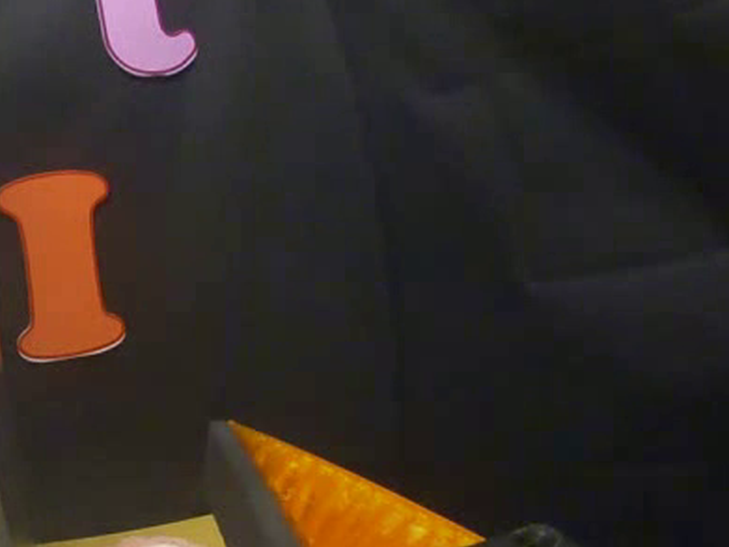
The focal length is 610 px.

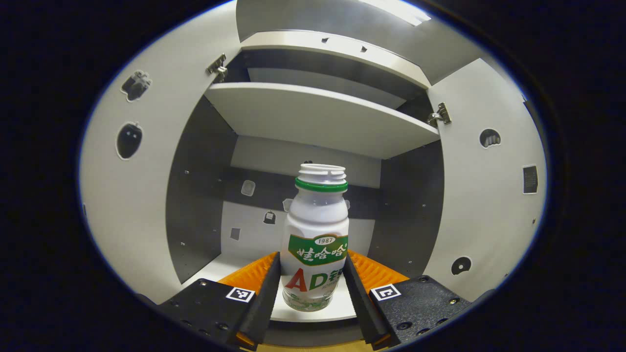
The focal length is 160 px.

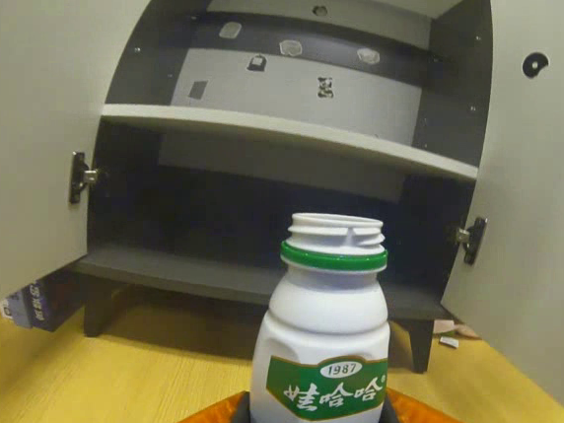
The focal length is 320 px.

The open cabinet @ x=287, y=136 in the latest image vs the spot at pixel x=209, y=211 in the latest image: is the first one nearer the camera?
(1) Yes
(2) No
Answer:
(1)
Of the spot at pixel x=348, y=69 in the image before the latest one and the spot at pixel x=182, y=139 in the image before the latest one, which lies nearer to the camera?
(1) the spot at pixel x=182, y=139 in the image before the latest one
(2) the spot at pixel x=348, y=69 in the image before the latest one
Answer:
(1)
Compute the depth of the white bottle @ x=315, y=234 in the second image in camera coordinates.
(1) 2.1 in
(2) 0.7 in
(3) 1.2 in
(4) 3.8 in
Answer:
(4)
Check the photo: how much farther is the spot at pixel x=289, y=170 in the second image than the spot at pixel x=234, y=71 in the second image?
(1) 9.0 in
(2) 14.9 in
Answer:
(1)
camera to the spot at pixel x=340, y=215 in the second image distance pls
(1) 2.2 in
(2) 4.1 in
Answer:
(2)
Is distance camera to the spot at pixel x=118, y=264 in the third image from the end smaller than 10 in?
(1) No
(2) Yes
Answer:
(1)
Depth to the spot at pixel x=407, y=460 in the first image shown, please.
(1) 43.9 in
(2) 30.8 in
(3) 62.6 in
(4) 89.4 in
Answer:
(1)
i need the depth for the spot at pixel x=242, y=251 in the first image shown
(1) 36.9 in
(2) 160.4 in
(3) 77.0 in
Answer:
(1)
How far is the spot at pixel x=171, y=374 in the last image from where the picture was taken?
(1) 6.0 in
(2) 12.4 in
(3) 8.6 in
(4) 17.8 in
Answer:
(2)
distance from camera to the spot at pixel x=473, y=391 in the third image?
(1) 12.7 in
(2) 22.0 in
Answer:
(1)
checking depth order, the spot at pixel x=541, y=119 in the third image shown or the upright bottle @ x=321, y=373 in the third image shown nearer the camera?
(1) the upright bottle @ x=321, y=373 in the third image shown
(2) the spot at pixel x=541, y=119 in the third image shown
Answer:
(1)
